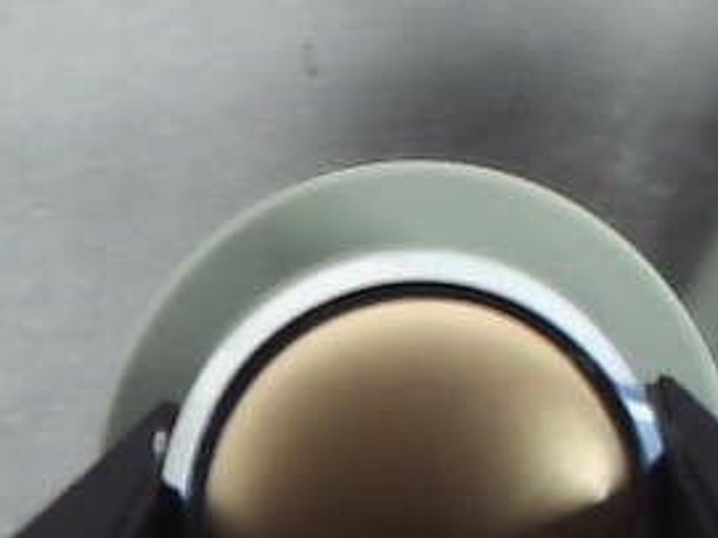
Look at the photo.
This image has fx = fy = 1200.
Along the viewing direction, how far away is the surface at (366, 478)? Answer in mm.
106 millimeters
Between the surface at (451, 149) and the surface at (253, 435), which is nearer the lens?
the surface at (253, 435)
Which sits closer to the camera, the surface at (62, 322) or the surface at (570, 356), in this frame?
the surface at (570, 356)
